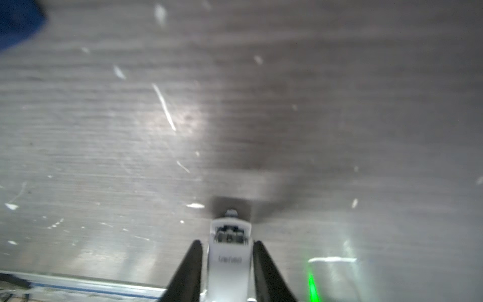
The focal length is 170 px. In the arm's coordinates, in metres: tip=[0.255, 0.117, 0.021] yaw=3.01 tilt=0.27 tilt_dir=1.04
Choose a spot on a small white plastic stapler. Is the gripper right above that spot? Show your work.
Small white plastic stapler: at (230, 258)
Spot straight below the gripper: (233, 248)
Error right in the picture: about -0.001 m
Error up in the picture: about 0.009 m, ignoring height (the point only appears below the landing spot because of the viewpoint)
Picture right, in the arm's axes = (cos(yaw), sin(yaw)) = (cos(3.01), sin(3.01)) = (-0.991, 0.131)
Picture up, in the arm's axes = (-sin(yaw), cos(yaw)) = (-0.131, -0.991)
Move = error right * picture right + error up * picture up = -0.001 * (-0.991, 0.131) + 0.009 * (-0.131, -0.991) = (0.000, -0.009) m
Target = tip + move = (0.255, 0.117) + (0.000, -0.009) = (0.255, 0.108) m
Length of the move = sqrt(0.000^2 + (-0.009)^2) = 0.009 m
Lined up (within 0.02 m)? 0.009 < 0.02, so yes
